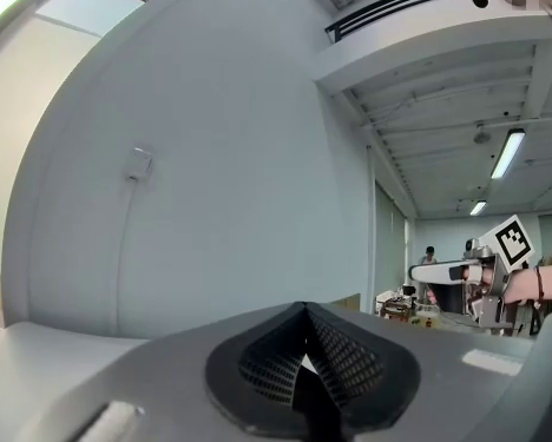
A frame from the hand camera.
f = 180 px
Compare pixel (440, 100) with pixel (453, 233): which one is closer to the camera?
A) pixel (440, 100) B) pixel (453, 233)

A) pixel (440, 100)

How far from the camera would you say pixel (258, 134) is?
A) 33.8 inches B) 23.6 inches C) 48.2 inches D) 16.5 inches

A) 33.8 inches

Ranking pixel (229, 131) and pixel (336, 283) by distance from the camera, which comes out farther?
A) pixel (336, 283) B) pixel (229, 131)

A) pixel (336, 283)

Estimate depth: pixel (328, 121).
A) 52.6 inches B) 34.8 inches

A) 52.6 inches

